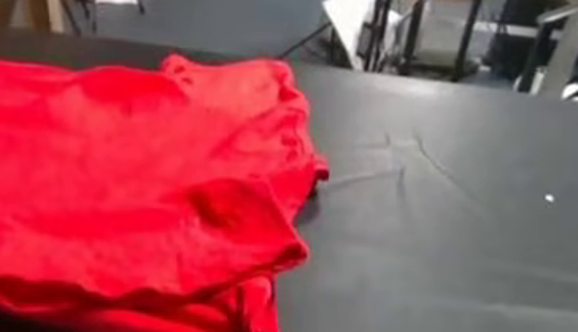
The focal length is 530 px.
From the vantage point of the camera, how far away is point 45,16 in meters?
1.14

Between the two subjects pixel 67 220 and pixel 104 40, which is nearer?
pixel 67 220

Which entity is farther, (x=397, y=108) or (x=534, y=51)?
(x=534, y=51)

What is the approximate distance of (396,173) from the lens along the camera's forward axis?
0.41m

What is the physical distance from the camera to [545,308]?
0.956ft

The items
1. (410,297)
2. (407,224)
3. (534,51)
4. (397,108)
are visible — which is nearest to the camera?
(410,297)

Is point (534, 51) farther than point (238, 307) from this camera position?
Yes

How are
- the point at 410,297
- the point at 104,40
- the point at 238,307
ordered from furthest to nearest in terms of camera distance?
1. the point at 104,40
2. the point at 410,297
3. the point at 238,307

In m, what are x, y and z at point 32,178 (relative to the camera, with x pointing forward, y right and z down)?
(0.304, -0.156, 0.007)

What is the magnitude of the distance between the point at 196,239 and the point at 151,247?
0.076 feet

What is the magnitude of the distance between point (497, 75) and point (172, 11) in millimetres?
2525

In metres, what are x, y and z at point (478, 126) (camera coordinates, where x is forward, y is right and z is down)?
(0.515, 0.174, -0.035)

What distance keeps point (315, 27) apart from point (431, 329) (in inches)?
165.34

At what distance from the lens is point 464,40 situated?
129.53 inches

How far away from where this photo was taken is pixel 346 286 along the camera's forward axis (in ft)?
0.94

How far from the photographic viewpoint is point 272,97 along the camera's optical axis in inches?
18.15

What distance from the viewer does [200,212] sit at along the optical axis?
28.8 cm

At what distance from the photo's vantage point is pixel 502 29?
3.68 meters

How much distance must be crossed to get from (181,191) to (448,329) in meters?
0.16

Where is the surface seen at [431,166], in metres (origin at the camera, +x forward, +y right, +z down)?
(0.433, 0.111, 0.001)

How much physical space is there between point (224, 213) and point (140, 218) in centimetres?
4.5

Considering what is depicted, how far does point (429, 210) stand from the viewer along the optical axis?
0.37 m

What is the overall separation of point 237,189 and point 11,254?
12.0 centimetres
